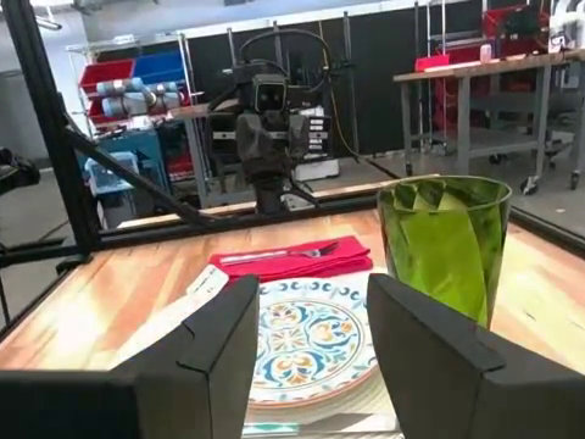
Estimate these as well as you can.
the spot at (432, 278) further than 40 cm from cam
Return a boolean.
False
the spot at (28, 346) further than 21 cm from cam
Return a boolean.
True
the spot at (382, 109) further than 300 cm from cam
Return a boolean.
True
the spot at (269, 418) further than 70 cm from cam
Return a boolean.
False
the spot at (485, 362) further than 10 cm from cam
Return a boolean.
False
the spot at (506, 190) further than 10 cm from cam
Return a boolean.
True
